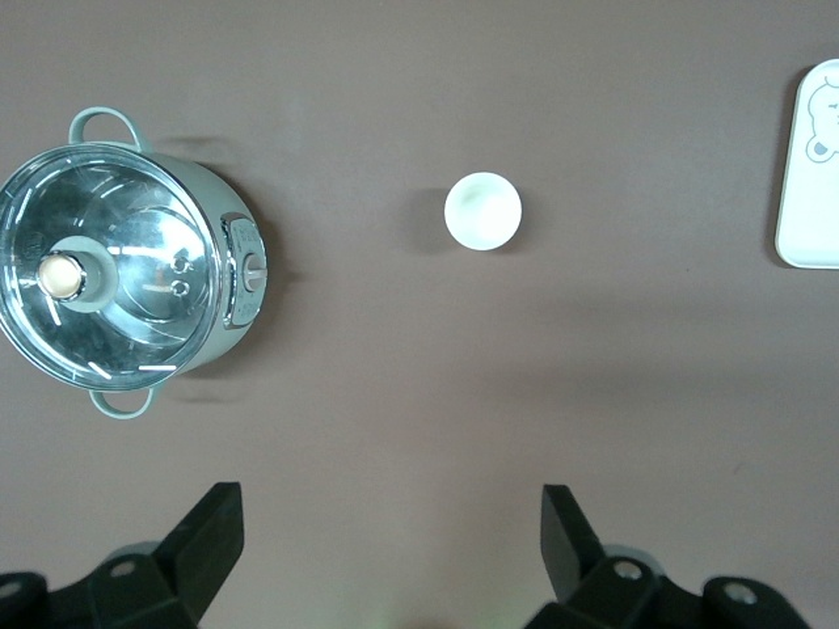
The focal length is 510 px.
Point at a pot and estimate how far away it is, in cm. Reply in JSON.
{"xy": [135, 275], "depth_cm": 56.6}
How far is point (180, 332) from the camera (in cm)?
56.1
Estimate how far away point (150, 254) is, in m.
0.569
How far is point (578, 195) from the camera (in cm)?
58.3
